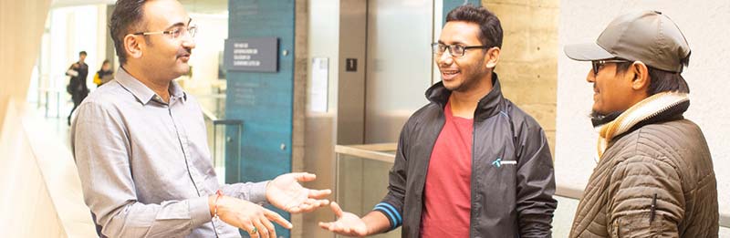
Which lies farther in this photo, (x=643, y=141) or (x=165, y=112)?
(x=165, y=112)

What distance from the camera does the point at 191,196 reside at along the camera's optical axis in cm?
291

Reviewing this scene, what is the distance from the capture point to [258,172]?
8.67m

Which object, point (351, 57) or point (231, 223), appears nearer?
point (231, 223)

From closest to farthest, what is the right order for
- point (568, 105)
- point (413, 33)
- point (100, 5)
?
point (568, 105)
point (413, 33)
point (100, 5)

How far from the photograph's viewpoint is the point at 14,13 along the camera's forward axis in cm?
605

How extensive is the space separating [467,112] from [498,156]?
0.23 m

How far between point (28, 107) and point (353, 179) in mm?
2108

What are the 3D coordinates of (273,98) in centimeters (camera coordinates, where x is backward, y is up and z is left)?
(-848, 17, 78)

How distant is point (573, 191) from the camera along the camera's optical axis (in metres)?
3.89

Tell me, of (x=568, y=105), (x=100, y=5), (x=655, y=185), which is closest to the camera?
(x=655, y=185)

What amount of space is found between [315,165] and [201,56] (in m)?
2.95

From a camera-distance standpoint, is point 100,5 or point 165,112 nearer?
point 165,112

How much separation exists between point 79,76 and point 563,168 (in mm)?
14629

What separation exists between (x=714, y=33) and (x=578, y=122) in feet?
2.65

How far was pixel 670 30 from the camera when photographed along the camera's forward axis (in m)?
2.44

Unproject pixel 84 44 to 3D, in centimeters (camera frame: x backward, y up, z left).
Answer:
(-2038, 153, 575)

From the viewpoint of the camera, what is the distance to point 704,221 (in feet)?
7.86

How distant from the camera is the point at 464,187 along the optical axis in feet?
10.6

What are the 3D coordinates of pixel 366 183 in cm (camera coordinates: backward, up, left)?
(-600, -39, -1)

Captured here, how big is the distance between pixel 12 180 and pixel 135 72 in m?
2.42

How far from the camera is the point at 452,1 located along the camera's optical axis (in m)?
6.09

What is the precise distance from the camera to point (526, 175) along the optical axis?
321cm
